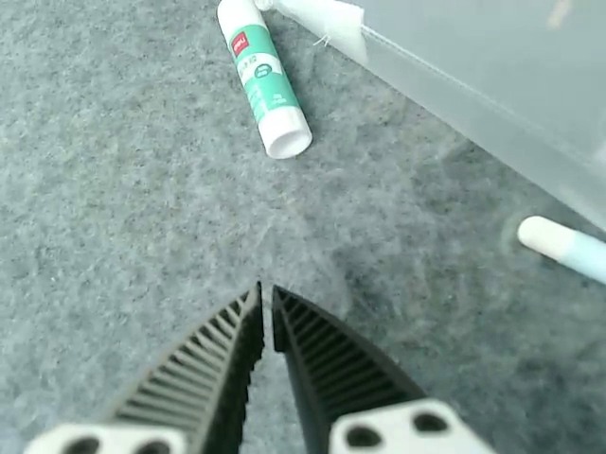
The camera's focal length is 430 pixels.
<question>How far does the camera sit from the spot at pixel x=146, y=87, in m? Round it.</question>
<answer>0.20</answer>
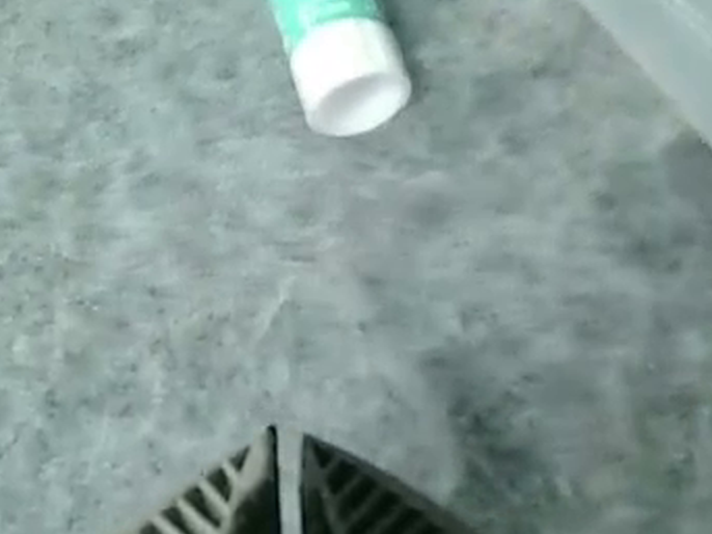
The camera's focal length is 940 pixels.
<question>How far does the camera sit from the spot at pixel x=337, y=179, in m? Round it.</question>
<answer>0.16</answer>
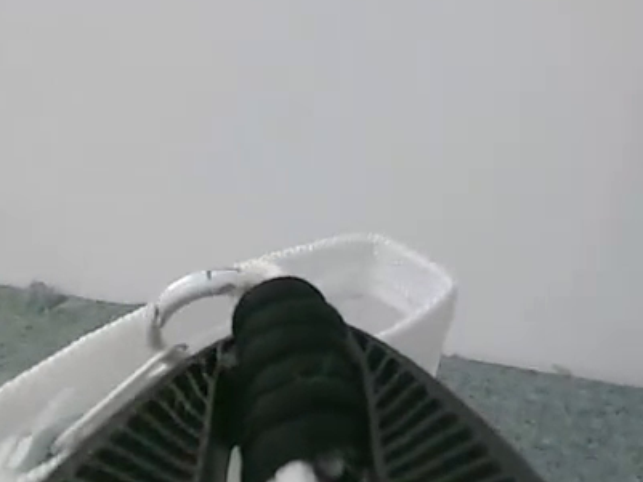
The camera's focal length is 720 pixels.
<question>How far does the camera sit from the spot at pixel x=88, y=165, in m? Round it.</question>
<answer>0.63</answer>
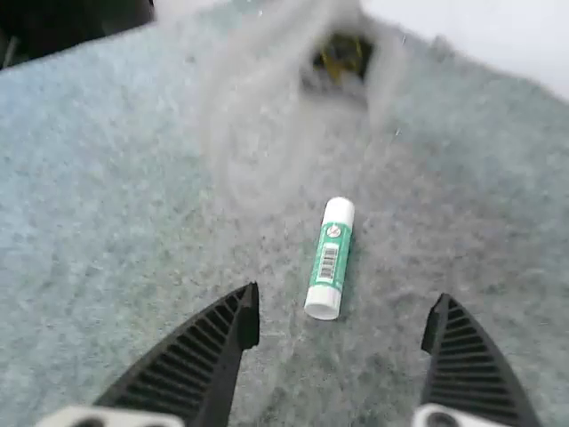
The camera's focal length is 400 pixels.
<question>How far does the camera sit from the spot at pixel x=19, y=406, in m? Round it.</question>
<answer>0.22</answer>
